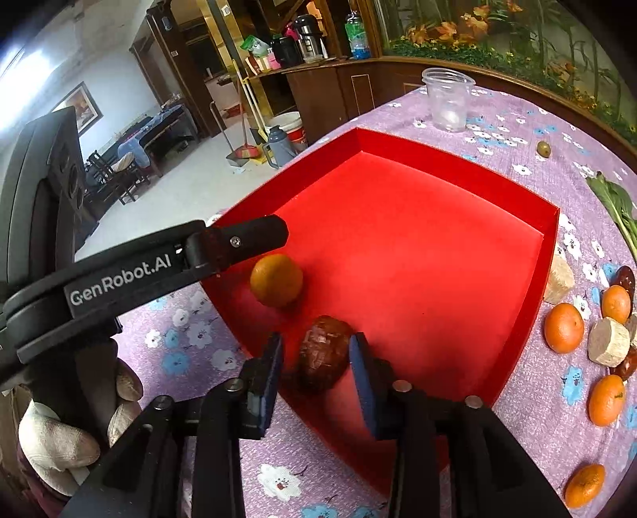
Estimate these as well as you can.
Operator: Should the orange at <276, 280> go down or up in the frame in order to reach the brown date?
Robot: Down
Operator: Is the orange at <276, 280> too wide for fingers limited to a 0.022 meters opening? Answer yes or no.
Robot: Yes
